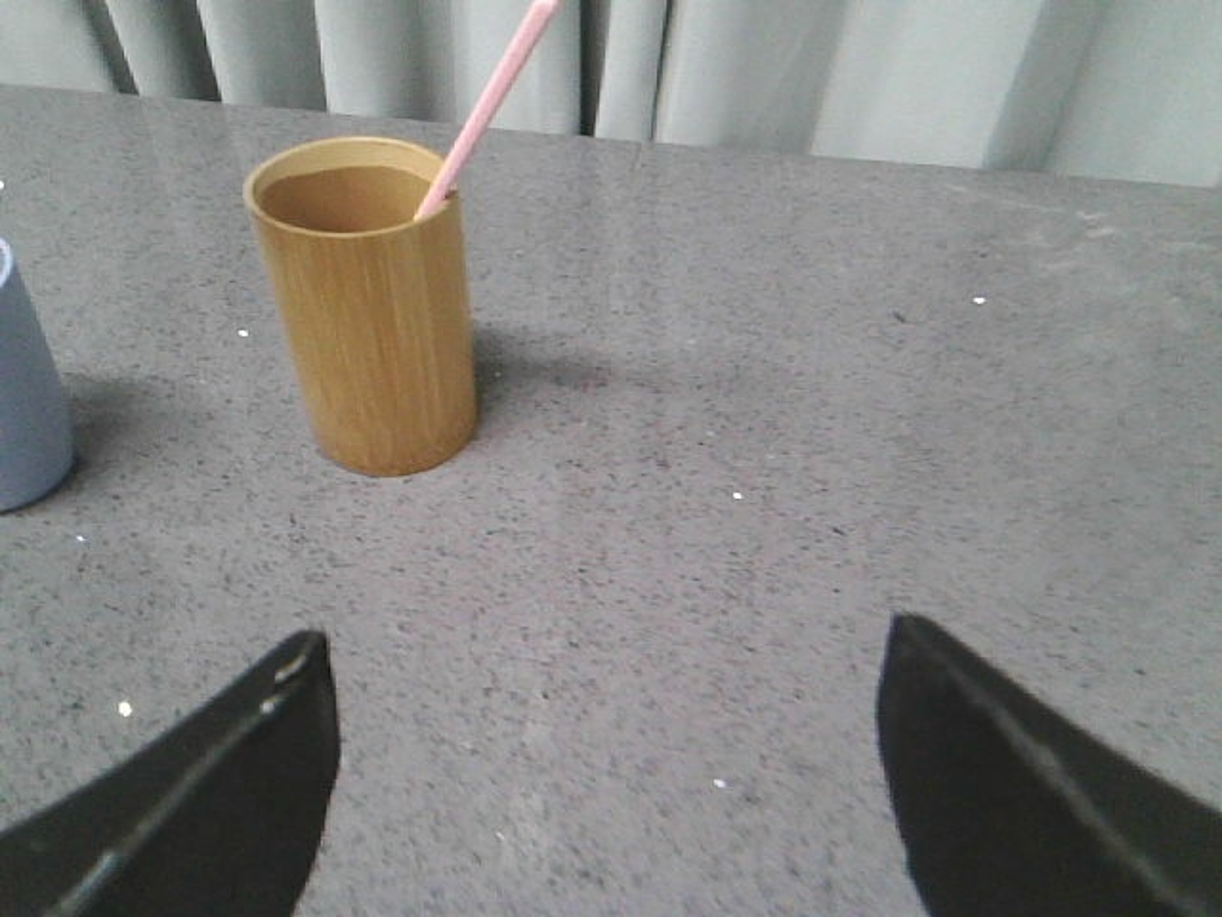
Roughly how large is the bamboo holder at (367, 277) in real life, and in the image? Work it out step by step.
Actual size ≈ 14.8 cm
Edges: (333, 138), (430, 467)
Apparent size = sqrt((430 - 333)^2 + (467 - 138)^2) = 343 px
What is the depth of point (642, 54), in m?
0.648
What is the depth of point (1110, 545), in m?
0.421
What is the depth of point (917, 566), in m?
0.408
